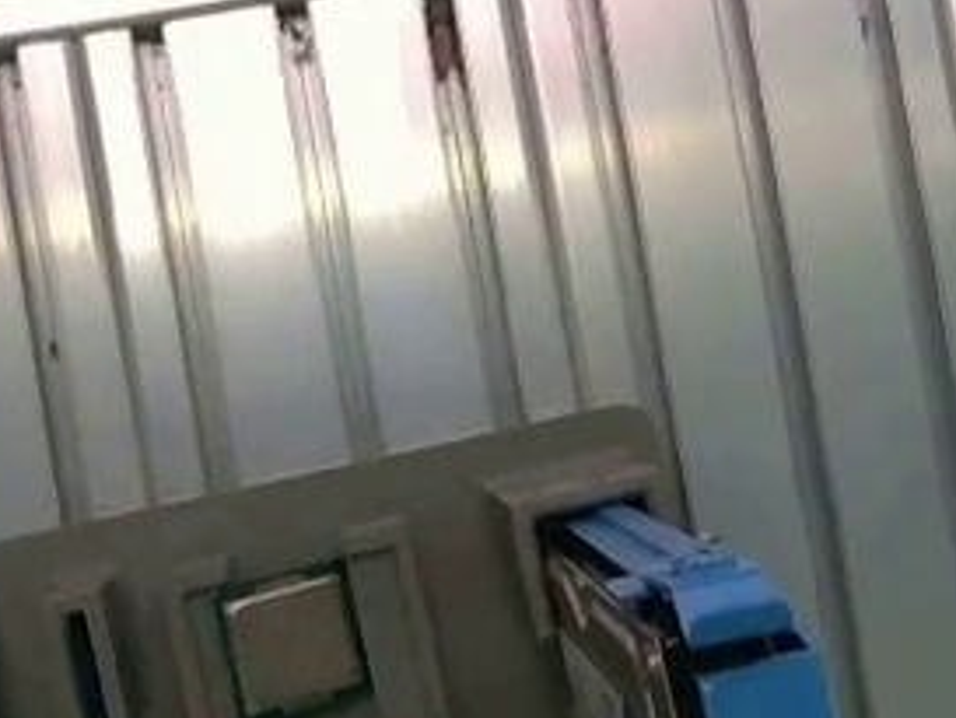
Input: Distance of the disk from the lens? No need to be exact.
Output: 9in
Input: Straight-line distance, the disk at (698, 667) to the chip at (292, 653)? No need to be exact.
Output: 6in
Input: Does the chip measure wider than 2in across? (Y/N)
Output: N
